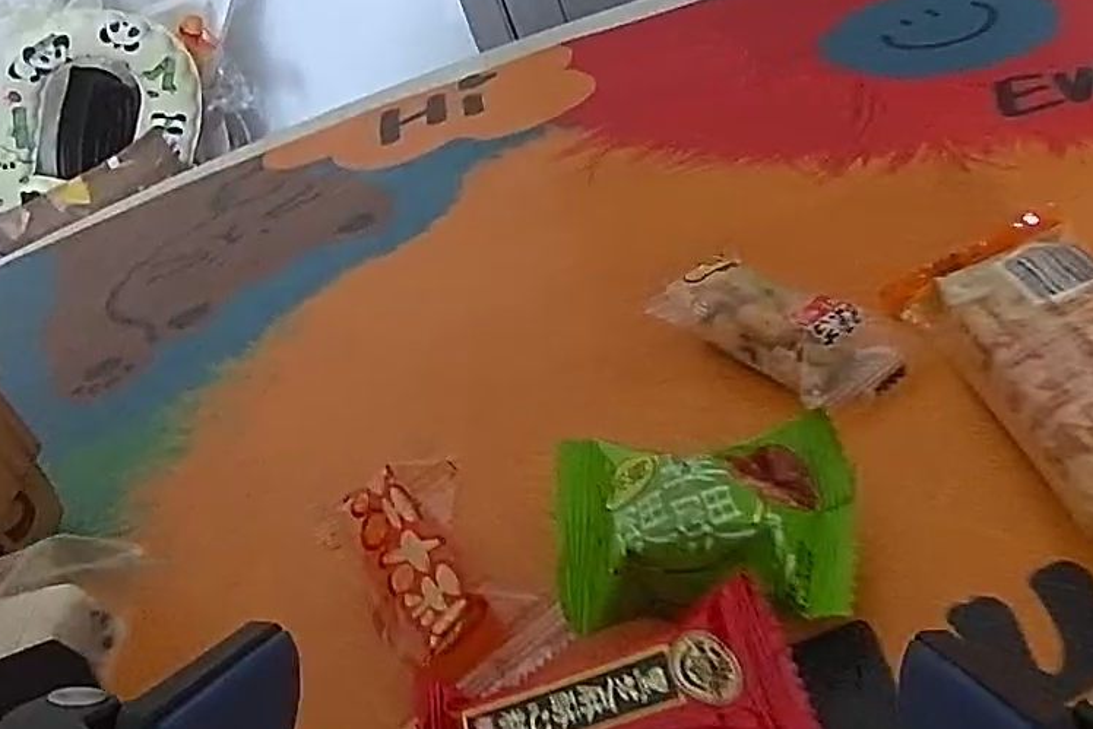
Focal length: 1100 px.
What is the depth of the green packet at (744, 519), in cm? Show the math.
True size ≈ 5.7 cm
Edges: (559, 532), (852, 512)
Size in pixels = √((852 - 559)² + (532 - 512)²) = 294 px
Depth = focal length × true size / size in pixels = 1100 × 5.7 / 294 = 21.3 cm
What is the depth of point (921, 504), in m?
0.218
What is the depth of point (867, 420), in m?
0.242
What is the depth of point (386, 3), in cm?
181.8
